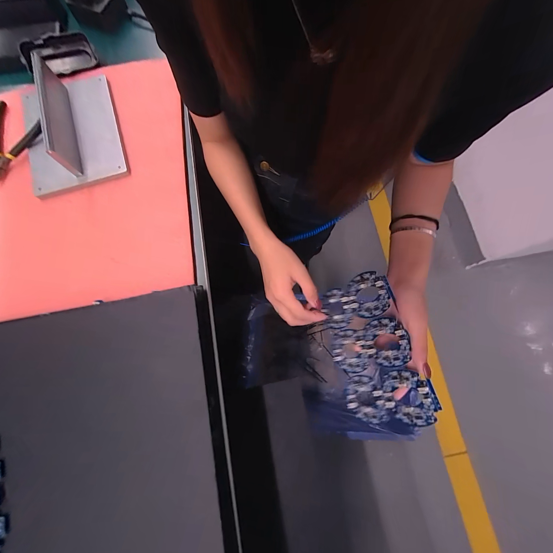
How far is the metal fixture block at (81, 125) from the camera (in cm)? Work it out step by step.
Endpoints: (35, 53), (67, 190)
Real size ~ 21.8 cm
Apparent size = sqrt((67 - 35)**2 + (190 - 53)**2) = 141 px
Focal length ~ 240 px
Distance = focal length * real size / apparent size = 240 * 21.8 / 141 = 37.1 cm
